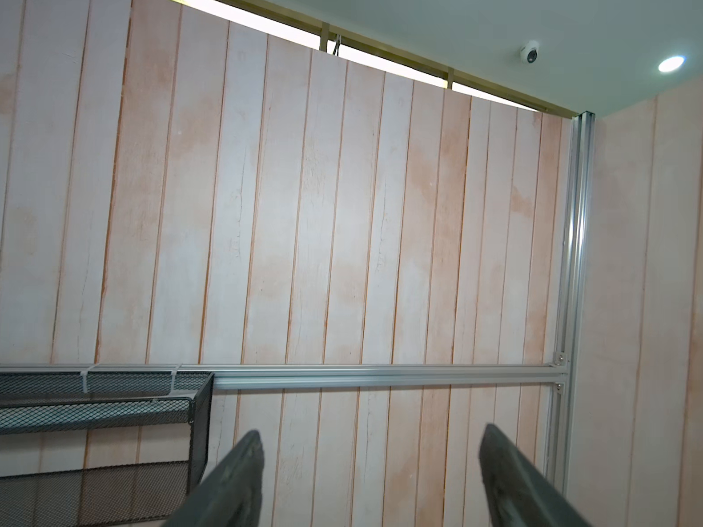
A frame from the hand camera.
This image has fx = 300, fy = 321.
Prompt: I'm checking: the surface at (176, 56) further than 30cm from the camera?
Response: Yes.

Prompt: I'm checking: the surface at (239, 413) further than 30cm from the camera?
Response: Yes.

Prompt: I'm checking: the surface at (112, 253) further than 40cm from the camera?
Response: Yes.

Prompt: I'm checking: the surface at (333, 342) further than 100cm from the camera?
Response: No.

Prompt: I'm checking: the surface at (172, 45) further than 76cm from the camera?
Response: No.

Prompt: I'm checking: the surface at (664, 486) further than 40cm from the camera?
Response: Yes.

